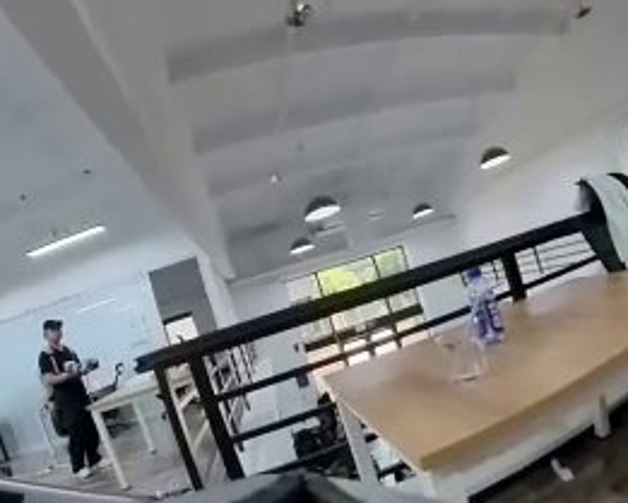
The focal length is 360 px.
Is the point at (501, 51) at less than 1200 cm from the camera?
yes
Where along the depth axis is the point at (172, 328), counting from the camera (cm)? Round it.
562 cm
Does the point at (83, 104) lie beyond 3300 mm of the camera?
no
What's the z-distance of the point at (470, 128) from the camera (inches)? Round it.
274 in
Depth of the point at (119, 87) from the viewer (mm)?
1503 mm
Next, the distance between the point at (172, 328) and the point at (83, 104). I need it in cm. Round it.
475 cm
